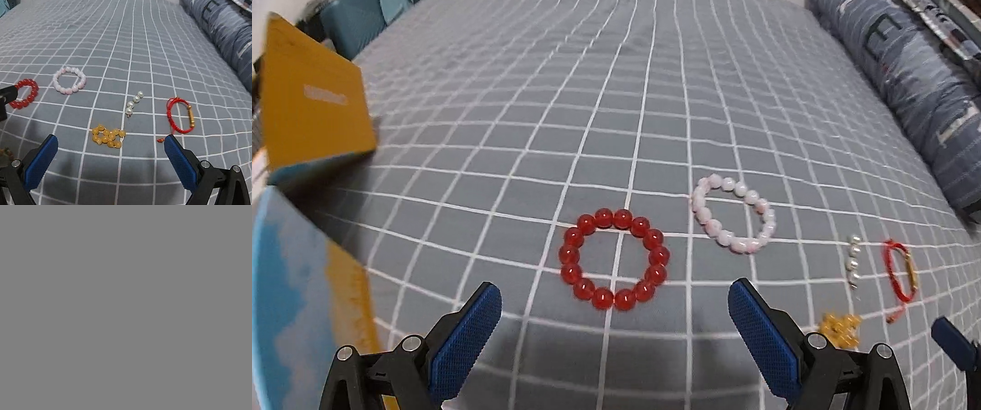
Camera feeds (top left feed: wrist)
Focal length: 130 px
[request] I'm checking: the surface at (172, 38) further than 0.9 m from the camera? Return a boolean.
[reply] false
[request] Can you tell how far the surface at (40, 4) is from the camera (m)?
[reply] 0.572 m
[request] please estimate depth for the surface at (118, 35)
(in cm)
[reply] 39.1 cm
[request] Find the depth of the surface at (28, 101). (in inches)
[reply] 7.4 in
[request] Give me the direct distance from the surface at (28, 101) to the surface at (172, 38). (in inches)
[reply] 19.8 in
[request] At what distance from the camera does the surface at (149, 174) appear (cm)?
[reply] 15.5 cm
